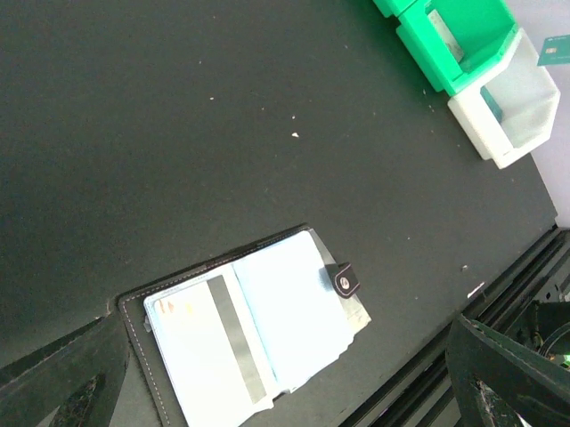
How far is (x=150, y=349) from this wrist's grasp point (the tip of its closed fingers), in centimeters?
14.4

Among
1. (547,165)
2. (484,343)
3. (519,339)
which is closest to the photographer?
(484,343)

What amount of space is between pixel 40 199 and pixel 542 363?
231 millimetres

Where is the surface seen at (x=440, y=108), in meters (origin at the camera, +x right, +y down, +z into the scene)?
(0.209, -0.145, 0.469)

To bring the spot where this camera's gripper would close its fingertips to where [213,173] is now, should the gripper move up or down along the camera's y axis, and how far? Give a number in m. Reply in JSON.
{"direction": "up", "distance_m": 0.065}

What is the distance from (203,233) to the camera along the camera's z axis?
243mm

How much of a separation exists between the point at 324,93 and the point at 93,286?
0.27 m

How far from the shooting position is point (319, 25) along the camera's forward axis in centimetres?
37.5

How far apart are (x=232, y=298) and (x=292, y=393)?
0.274 ft

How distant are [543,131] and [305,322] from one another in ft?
1.39

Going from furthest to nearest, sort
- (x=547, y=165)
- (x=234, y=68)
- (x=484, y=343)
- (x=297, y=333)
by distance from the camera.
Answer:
(x=547, y=165) → (x=234, y=68) → (x=297, y=333) → (x=484, y=343)

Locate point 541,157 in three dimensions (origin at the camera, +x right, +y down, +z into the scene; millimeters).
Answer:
(473, -109, 641)

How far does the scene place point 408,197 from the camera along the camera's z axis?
37.9 centimetres

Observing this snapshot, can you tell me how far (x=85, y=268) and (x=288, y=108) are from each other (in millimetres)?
211

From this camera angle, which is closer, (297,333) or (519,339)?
(297,333)

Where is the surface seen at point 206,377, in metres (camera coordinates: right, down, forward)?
(-0.048, 0.097, 0.209)

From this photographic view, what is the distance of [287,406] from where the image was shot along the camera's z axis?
243 mm

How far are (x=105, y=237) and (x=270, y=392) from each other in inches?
5.70

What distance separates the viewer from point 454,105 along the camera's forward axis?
0.47 meters

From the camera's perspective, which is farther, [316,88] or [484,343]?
[316,88]

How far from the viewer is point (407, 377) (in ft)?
1.03

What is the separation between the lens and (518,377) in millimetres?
67

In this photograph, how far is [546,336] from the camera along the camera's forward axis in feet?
1.36

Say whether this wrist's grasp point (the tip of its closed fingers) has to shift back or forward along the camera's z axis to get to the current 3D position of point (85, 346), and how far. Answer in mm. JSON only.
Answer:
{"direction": "back", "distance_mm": 20}

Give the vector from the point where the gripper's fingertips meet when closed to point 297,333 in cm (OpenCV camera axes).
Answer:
(0.7, 5.0, 15.3)

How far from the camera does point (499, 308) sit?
41.9cm

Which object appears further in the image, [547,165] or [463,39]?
[547,165]
